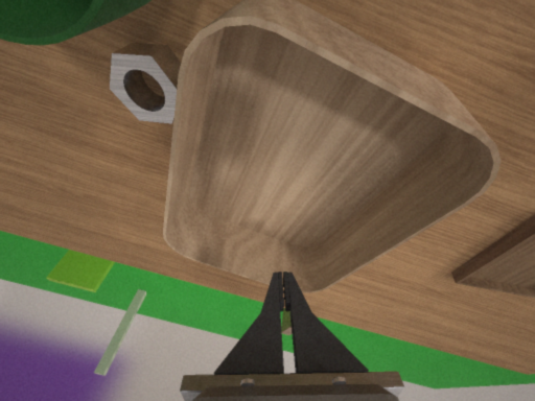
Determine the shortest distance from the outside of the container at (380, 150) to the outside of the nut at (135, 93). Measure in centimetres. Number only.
1
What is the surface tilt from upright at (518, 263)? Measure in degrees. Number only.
90
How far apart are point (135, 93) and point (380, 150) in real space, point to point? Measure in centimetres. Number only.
16
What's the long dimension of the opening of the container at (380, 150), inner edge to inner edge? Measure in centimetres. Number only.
19
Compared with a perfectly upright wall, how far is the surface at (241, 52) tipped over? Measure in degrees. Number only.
90
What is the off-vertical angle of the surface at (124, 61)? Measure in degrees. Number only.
90
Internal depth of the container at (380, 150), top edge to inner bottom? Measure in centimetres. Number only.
5
